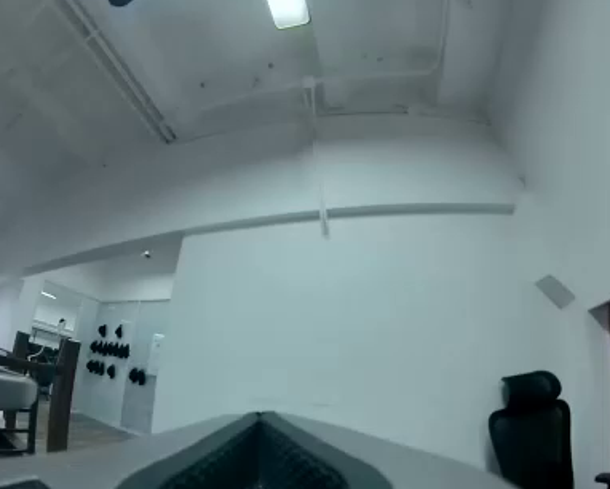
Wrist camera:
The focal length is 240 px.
viewer distance to the spot at <174, 328> (meters): 1.3
the spot at <385, 315> camera distance (meters): 1.2
Euclidean the spot at <385, 315>–the spot at <174, 328> (meters): 1.2
farther of the spot at <96, 358> and the spot at <202, 320>: spot at <96, 358>
